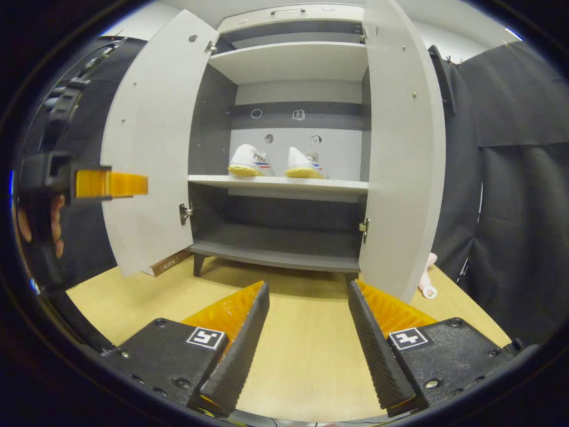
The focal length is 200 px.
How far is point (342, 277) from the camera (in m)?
0.581
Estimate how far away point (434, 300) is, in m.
0.445
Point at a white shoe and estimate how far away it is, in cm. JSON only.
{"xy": [248, 164], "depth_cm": 41.8}
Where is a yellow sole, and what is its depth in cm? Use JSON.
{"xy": [298, 172], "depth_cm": 41.6}
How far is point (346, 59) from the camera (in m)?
0.444
